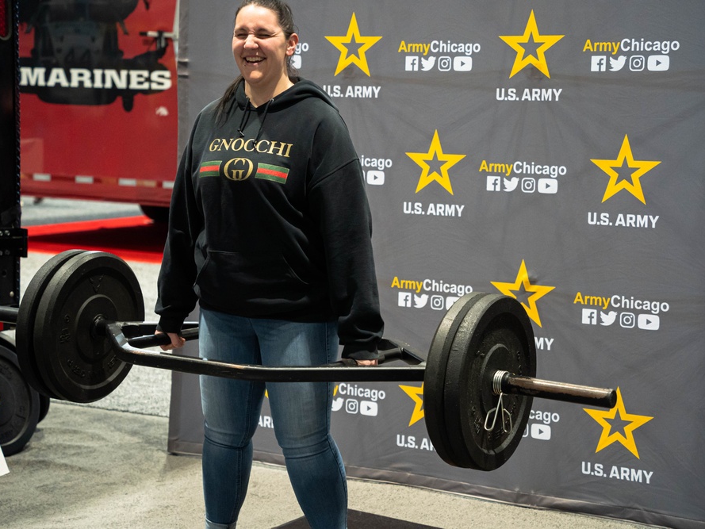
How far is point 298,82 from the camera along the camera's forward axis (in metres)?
2.51

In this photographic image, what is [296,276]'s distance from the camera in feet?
8.00

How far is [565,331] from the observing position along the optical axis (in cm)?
343

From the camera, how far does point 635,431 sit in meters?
3.35

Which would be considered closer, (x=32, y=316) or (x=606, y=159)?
(x=32, y=316)

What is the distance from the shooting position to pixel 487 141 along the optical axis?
11.4 ft

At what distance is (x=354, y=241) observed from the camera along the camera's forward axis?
2.39 m

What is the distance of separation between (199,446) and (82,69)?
5.21m

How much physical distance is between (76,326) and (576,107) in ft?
5.93

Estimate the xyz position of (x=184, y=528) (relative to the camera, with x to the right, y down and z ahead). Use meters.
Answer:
(-0.57, 0.89, 3.25)

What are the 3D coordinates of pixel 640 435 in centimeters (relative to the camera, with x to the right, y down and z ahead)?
(100, 59, 335)

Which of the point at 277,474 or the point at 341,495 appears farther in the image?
the point at 277,474

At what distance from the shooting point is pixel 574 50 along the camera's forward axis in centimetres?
330

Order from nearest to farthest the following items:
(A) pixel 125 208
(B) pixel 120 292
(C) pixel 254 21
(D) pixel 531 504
(C) pixel 254 21 → (B) pixel 120 292 → (D) pixel 531 504 → (A) pixel 125 208

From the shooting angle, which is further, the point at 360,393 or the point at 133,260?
the point at 133,260

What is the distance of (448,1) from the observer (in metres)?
3.47

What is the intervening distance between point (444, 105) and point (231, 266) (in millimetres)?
1368

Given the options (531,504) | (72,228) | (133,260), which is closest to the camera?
(531,504)

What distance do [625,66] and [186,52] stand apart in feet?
5.66

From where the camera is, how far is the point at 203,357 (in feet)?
8.58

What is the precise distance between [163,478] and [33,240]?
5987mm

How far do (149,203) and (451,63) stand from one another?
5.38 meters

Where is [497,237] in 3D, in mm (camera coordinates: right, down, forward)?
(524, -97, 3487)
